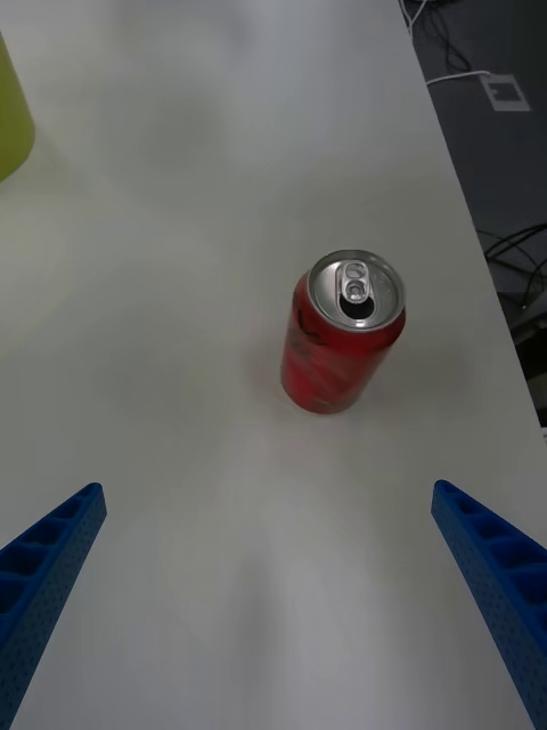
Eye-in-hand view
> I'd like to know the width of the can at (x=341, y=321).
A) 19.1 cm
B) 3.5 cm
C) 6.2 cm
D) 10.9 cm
C) 6.2 cm
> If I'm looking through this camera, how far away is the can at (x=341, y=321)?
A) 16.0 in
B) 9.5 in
B) 9.5 in
